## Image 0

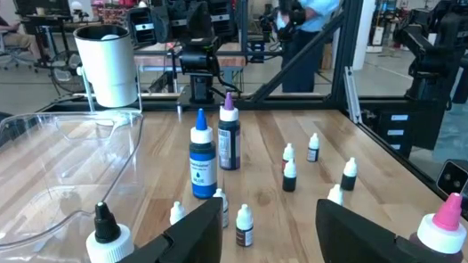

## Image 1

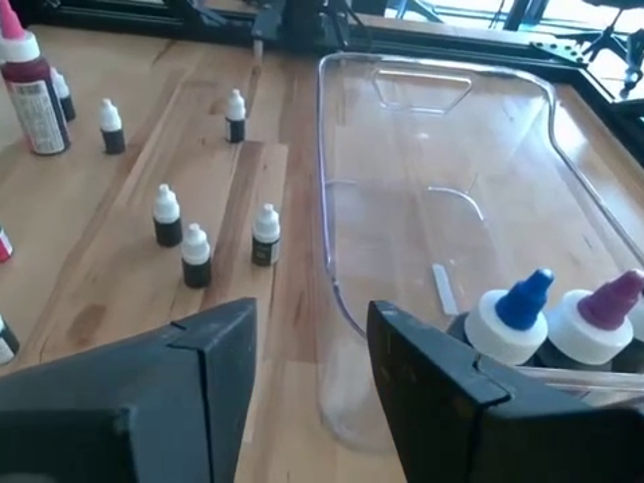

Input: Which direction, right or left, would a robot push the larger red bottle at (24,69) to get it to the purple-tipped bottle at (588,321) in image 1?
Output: right
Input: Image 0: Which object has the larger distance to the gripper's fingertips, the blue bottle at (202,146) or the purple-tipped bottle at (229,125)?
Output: the purple-tipped bottle
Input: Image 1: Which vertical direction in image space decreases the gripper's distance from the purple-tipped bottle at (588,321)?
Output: down
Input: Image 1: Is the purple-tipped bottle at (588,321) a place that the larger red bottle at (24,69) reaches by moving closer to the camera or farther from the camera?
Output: closer
